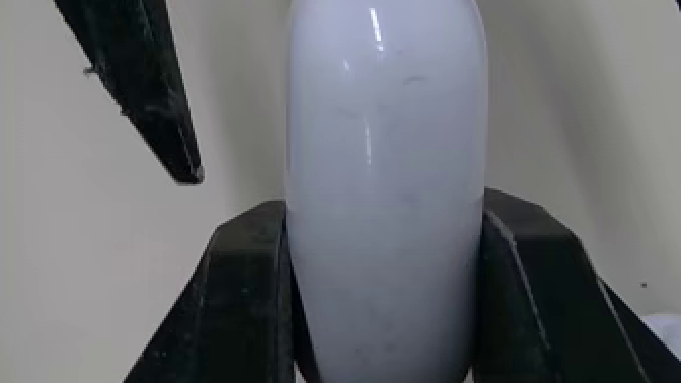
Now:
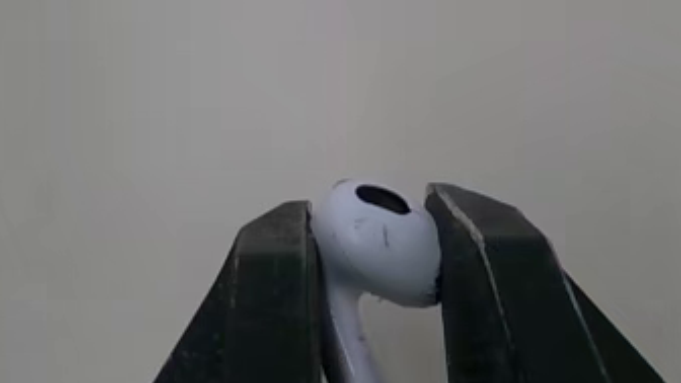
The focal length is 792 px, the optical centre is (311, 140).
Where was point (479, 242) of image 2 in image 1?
on the gripper
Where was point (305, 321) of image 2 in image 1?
on the gripper
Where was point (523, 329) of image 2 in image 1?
on the gripper
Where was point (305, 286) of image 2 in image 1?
on the gripper
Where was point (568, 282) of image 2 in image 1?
on the gripper
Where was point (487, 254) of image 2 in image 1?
on the gripper
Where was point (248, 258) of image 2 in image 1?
on the gripper
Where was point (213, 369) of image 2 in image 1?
on the gripper
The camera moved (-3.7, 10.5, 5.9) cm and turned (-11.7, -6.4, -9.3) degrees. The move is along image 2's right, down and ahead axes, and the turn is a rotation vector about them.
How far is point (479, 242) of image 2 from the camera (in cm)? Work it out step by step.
Match in image 1: it moves with the camera, so can't triangulate
Depth ≈ 7.7 cm
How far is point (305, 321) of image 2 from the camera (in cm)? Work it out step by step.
Match in image 1: it moves with the camera, so can't triangulate
Depth ≈ 7.2 cm
